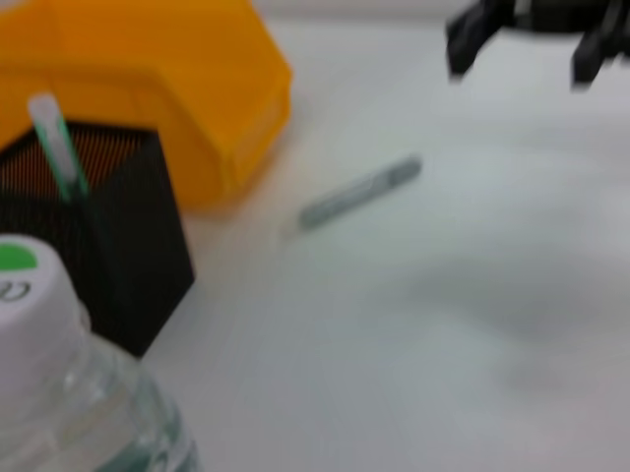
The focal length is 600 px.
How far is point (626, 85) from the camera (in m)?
0.565
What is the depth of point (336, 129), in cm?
52.9
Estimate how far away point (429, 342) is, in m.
0.326
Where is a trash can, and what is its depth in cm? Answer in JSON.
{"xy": [148, 79], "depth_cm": 36.5}
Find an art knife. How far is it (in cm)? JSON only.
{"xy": [360, 192], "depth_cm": 42.9}
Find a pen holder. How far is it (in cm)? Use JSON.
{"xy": [108, 225], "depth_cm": 28.3}
